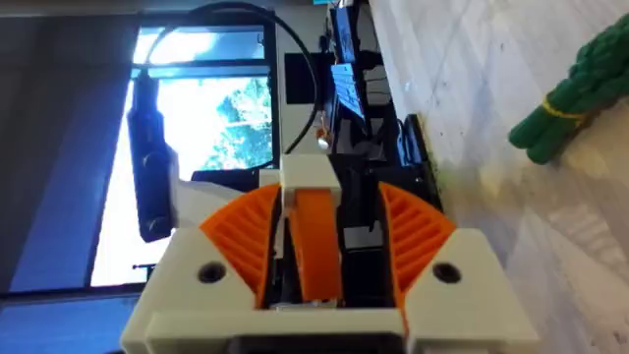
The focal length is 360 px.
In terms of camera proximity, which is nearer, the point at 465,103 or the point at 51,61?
the point at 465,103

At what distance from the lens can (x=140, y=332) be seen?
93mm

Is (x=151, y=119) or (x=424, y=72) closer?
(x=151, y=119)

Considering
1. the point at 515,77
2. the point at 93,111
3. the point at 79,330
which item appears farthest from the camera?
the point at 93,111

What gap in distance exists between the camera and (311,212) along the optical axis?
157mm

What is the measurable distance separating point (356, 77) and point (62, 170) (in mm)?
2330

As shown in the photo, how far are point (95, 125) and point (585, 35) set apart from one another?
2845 mm

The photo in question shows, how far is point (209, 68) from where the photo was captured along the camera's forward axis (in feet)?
9.451

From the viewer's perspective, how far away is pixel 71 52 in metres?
2.661

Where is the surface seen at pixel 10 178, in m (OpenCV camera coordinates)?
(-1.951, 0.041, 2.270)

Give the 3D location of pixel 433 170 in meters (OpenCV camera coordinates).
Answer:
(0.134, -0.002, 0.418)

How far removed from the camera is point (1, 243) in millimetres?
2127

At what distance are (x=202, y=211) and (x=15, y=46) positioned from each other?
327.8 cm

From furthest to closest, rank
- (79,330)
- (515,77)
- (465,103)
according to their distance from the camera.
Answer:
(79,330) → (465,103) → (515,77)

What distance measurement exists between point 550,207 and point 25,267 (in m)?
2.687

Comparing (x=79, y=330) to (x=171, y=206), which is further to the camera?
(x=79, y=330)

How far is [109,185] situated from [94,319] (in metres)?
0.821

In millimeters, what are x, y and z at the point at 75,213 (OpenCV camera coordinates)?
(-1521, 262, 2241)

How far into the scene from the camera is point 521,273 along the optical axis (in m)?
0.269

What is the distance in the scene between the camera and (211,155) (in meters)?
2.796

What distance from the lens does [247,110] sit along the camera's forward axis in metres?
2.883

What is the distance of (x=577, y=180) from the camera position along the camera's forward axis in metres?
0.210

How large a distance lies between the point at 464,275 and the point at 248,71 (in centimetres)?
297.3
